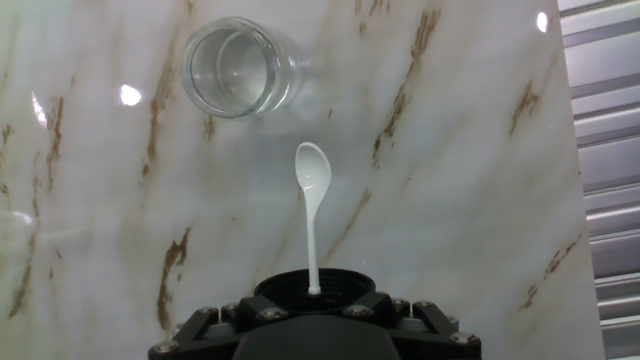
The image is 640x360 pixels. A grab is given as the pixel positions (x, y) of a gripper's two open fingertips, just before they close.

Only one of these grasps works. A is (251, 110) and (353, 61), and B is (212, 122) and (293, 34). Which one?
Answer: B

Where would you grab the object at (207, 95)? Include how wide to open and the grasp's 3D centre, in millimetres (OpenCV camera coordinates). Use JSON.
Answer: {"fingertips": [[238, 5], [245, 132]], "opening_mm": 82, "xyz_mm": [-54, -70, 302]}

